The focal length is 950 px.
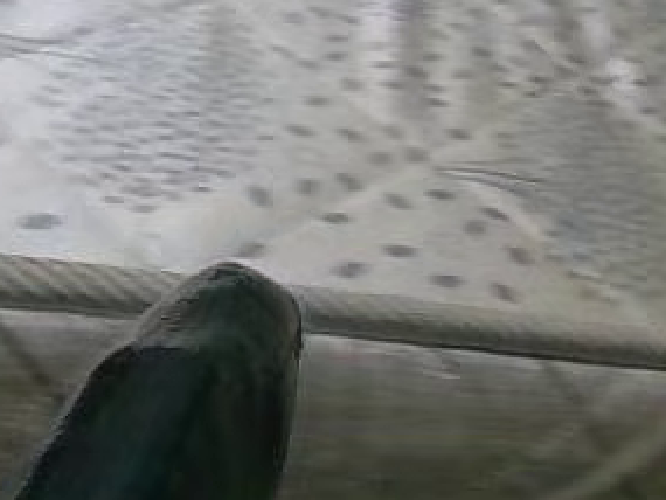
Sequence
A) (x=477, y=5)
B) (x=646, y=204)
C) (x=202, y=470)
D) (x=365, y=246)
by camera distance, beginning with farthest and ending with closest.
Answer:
(x=477, y=5) > (x=646, y=204) > (x=365, y=246) > (x=202, y=470)

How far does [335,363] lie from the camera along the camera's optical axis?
26.0 cm

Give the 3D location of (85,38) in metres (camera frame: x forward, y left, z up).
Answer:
(0.319, 0.076, 0.066)

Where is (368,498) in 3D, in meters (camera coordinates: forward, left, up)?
(0.277, -0.011, -0.072)

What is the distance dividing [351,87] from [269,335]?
0.254 meters

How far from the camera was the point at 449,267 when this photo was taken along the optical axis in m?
0.286

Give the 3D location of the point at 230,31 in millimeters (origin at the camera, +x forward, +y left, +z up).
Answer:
(342, 34, 75)

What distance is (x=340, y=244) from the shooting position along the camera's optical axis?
0.282 metres

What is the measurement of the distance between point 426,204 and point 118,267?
0.097 metres

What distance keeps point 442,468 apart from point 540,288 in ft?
0.206

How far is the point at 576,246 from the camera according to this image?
0.307 m

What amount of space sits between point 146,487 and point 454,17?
1.134 ft

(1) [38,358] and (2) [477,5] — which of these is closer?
(1) [38,358]

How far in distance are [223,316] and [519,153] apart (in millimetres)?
263

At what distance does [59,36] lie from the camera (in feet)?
1.039

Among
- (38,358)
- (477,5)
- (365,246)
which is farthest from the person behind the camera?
(477,5)

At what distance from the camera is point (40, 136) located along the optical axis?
0.933ft

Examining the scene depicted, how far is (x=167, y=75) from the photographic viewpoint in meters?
0.316

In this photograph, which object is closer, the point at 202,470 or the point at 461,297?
the point at 202,470

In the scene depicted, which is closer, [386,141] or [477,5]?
[386,141]

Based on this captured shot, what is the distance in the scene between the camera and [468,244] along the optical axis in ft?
0.968

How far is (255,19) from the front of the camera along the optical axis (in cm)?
35.1

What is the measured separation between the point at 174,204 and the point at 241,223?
0.019 meters
